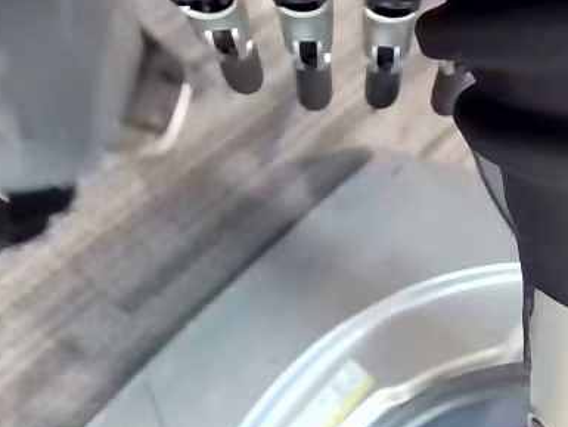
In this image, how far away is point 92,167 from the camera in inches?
6.31

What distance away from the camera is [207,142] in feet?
1.63

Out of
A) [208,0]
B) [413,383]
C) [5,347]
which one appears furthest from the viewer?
[5,347]

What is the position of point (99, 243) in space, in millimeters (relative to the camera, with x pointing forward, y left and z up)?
(481, 178, -27)

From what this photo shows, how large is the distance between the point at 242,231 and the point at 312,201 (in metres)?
0.10

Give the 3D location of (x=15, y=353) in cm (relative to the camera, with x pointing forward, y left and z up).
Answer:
(48.0, 24.7, -13.0)

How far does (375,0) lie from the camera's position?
0.13 m

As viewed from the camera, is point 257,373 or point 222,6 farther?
point 257,373

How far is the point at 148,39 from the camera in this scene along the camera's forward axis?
16.5cm

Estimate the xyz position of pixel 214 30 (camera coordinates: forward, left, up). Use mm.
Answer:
(128, 19, 52)

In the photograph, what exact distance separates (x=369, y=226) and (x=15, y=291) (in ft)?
1.09

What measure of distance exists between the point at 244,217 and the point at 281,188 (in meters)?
0.06

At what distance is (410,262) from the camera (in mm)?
370

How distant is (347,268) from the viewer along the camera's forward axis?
413 mm

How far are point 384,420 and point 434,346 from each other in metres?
0.06

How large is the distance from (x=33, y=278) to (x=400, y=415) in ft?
1.17

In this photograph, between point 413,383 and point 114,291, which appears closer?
point 413,383

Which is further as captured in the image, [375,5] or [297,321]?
[297,321]

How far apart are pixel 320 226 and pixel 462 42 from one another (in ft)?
1.44

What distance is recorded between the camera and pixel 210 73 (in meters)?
0.48

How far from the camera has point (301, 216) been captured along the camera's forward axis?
569 mm

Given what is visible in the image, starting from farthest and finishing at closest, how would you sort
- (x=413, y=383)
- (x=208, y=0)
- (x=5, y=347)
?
(x=5, y=347) → (x=413, y=383) → (x=208, y=0)

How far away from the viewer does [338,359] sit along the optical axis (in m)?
0.35
